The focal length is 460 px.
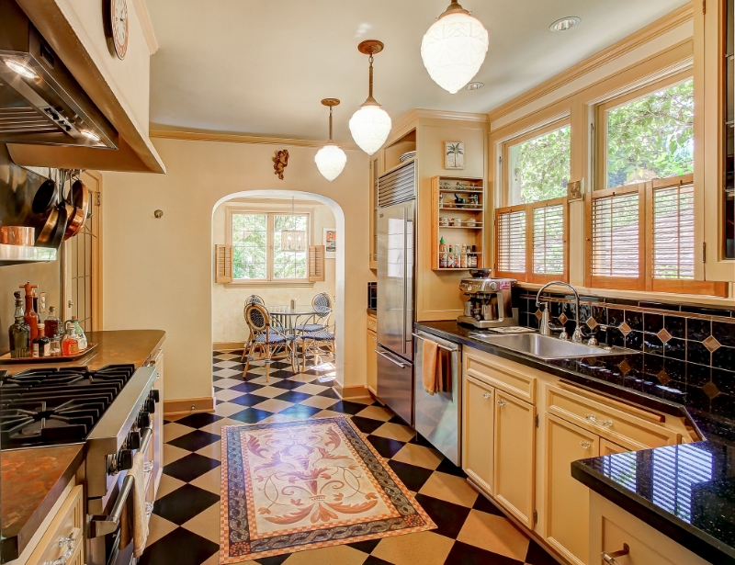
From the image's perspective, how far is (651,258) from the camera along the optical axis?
94.6 inches

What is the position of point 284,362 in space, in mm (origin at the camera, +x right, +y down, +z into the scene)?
(-1141, 1097, 6289)

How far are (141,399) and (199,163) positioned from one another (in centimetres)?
303

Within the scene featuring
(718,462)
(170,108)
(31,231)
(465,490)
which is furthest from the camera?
(170,108)

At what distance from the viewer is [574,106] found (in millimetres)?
2861

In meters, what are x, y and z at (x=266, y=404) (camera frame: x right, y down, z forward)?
(-0.97, 1.18, 4.43)

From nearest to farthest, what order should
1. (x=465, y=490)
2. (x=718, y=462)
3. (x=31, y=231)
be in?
1. (x=718, y=462)
2. (x=31, y=231)
3. (x=465, y=490)

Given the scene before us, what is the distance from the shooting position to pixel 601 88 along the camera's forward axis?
2.68 metres

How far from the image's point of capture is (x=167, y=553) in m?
2.15

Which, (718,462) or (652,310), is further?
(652,310)

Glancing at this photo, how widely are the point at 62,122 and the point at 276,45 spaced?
56.8 inches

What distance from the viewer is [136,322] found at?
13.3 ft

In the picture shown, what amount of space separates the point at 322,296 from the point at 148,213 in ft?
10.8

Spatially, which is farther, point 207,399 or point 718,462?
point 207,399

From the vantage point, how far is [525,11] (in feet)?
7.27

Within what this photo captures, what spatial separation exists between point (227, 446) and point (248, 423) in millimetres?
480

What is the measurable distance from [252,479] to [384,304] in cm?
181

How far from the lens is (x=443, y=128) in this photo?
11.9ft

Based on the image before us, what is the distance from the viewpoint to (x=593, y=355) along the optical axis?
2281 mm

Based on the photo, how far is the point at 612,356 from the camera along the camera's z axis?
2.25 metres

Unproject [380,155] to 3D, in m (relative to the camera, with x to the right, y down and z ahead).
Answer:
(0.13, -1.22, 4.41)

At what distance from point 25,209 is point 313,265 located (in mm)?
5249

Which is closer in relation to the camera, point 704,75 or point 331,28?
point 704,75
